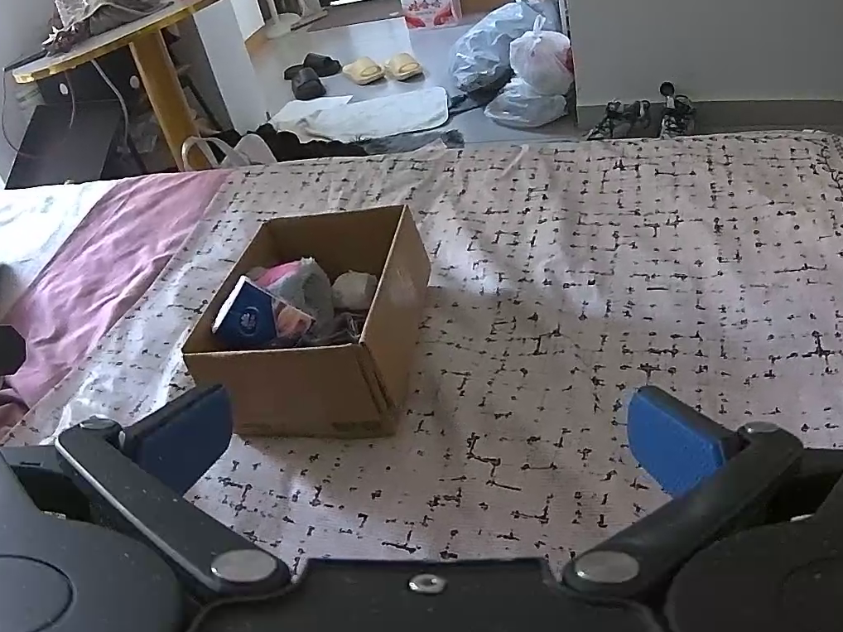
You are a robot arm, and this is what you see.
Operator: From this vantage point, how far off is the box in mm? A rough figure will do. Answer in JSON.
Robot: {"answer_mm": 440}
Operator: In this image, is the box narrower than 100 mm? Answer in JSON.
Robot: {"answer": false}
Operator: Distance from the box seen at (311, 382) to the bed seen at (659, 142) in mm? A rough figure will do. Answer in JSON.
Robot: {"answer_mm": 530}
